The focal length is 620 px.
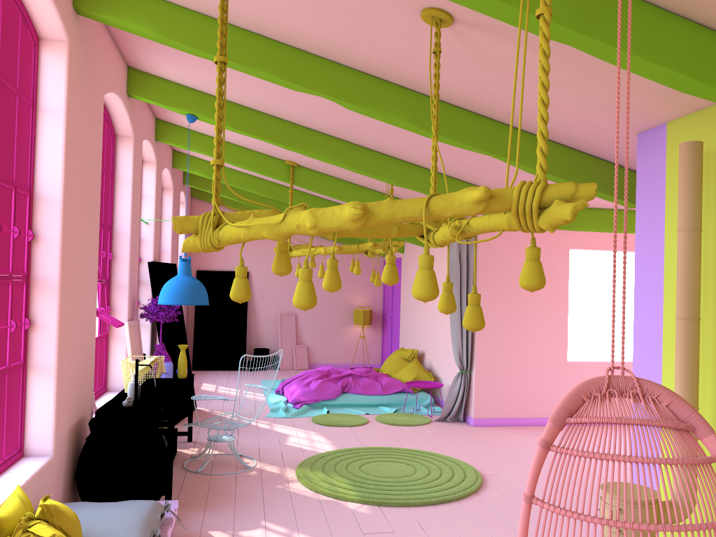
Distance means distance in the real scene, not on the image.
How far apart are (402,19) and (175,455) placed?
522cm

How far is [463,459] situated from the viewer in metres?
7.07

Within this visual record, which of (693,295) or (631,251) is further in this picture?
(631,251)

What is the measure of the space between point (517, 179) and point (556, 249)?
9.91 feet

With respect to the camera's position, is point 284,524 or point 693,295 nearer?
point 693,295

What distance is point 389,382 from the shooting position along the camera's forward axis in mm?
10249

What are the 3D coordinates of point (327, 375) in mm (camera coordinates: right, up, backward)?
(-524, -1727, -10693)

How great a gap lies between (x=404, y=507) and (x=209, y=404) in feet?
17.0

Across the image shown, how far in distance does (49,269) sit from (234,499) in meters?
2.61

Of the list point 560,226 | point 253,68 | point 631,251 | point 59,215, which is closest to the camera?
point 59,215

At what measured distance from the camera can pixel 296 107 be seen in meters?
6.10

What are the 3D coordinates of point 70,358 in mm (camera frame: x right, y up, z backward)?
(-2125, -611, -4580)

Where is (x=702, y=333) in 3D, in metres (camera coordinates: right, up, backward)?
(2.07, -0.35, -3.73)

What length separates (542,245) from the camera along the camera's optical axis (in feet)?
29.5

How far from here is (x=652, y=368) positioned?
4.17 metres

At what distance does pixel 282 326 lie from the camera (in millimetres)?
14106

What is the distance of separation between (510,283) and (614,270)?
6.48 metres

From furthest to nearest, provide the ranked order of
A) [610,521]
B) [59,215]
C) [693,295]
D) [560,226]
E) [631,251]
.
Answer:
[631,251] → [560,226] → [59,215] → [693,295] → [610,521]

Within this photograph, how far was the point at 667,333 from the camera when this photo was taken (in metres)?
4.03

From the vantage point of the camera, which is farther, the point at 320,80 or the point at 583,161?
the point at 583,161

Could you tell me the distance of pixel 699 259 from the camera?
352 cm

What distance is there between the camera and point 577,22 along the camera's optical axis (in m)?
2.85

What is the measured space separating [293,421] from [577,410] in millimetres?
6801
